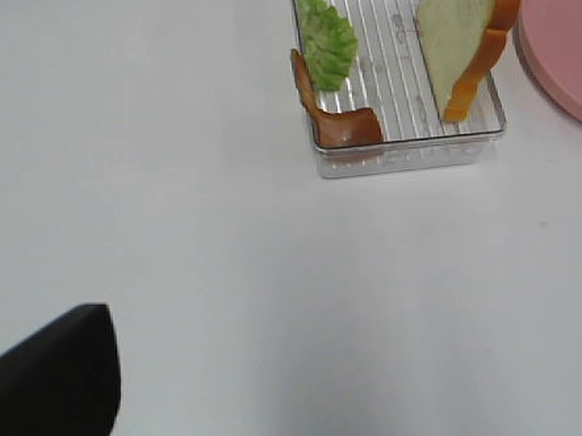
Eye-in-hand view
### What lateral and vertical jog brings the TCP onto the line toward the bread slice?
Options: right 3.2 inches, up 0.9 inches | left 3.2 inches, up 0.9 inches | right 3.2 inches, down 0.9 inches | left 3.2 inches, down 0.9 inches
right 3.2 inches, up 0.9 inches

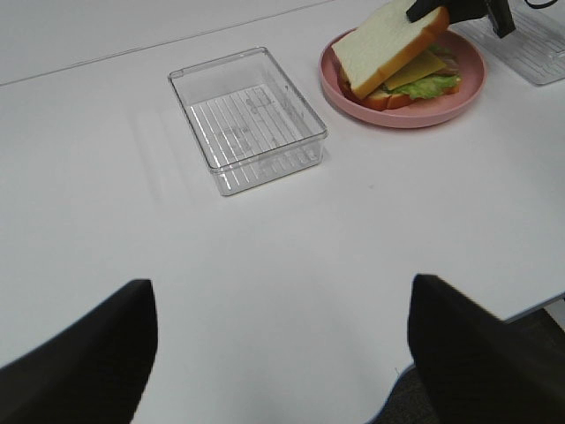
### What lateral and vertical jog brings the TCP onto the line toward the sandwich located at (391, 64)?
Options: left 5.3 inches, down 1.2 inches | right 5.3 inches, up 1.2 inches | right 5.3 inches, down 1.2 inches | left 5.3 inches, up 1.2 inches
right 5.3 inches, up 1.2 inches

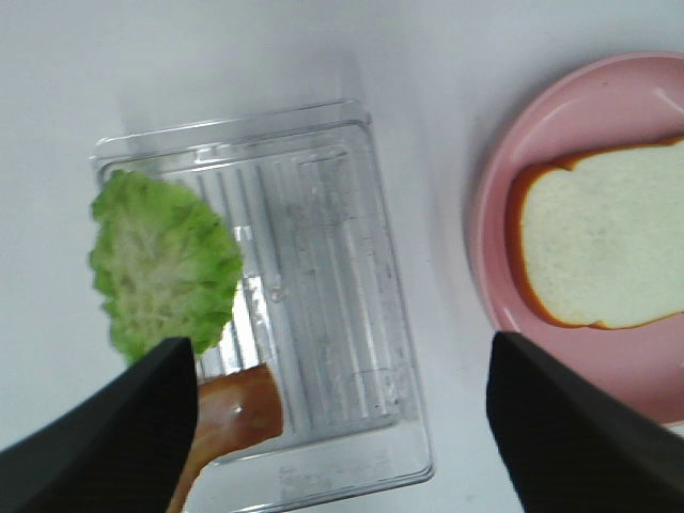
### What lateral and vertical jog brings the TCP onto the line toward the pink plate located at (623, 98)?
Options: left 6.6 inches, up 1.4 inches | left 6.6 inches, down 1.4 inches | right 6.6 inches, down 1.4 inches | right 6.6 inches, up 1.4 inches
right 6.6 inches, up 1.4 inches

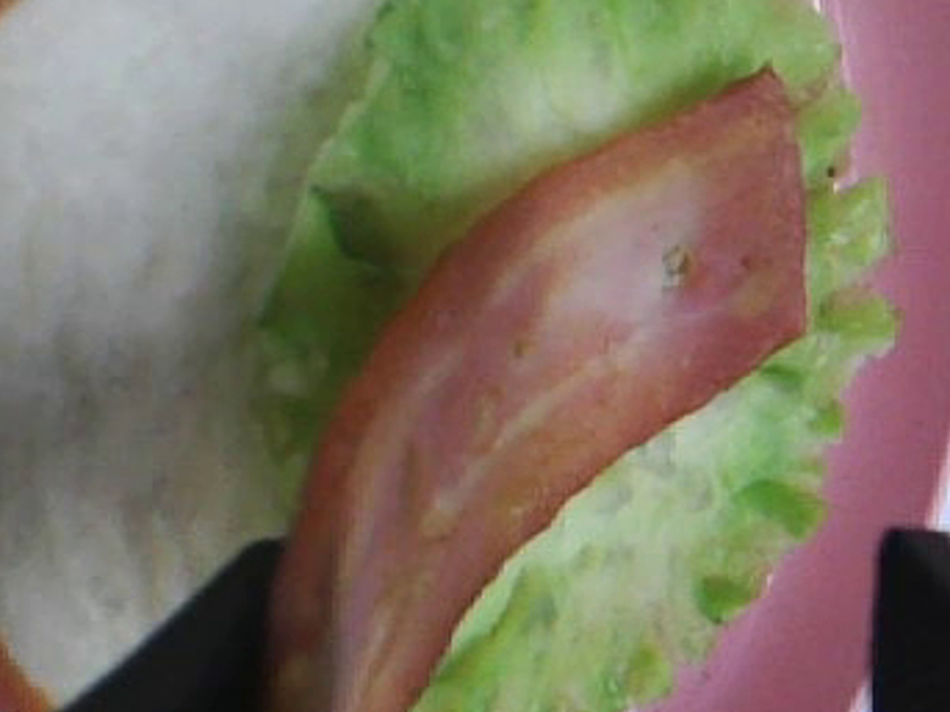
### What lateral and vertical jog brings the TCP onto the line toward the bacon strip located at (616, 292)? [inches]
Right 0.2 inches, up 0.4 inches

